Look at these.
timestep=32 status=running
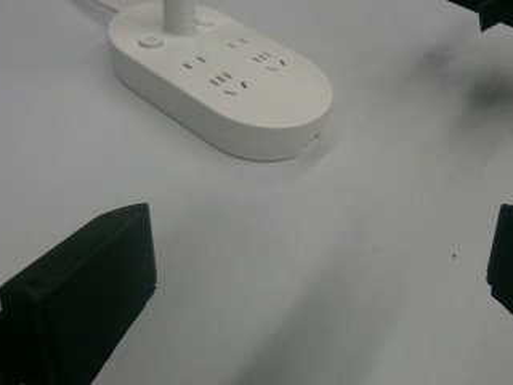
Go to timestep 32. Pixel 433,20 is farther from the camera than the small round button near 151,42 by seven inches.
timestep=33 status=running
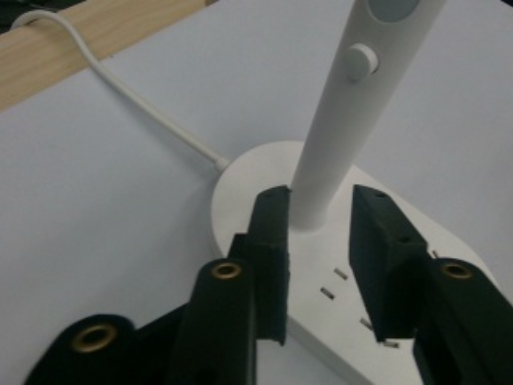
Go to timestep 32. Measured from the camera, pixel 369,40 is fourteen inches away.
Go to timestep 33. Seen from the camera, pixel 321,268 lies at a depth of seven inches.
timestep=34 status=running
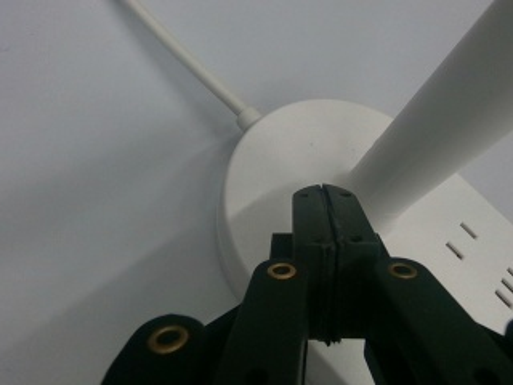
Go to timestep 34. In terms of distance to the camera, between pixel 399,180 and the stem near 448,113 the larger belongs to pixel 399,180.
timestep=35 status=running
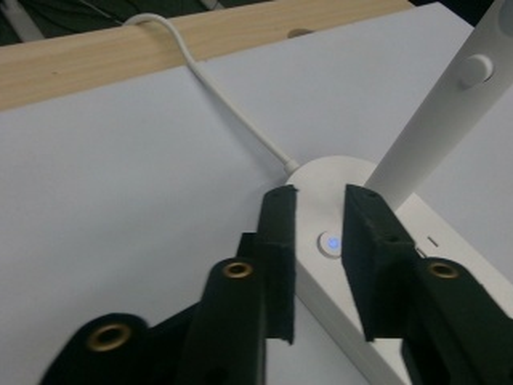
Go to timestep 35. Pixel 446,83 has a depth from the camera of five inches.
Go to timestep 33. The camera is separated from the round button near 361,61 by four inches.
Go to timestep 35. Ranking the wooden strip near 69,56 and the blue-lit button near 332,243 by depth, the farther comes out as the wooden strip.
